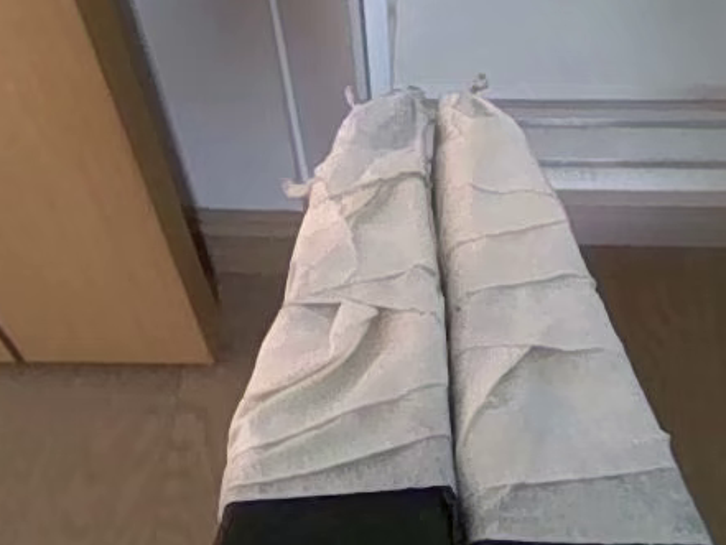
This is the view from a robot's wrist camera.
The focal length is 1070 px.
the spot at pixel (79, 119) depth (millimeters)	573
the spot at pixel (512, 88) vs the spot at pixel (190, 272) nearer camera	spot at pixel (190, 272)
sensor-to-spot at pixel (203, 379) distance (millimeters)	845
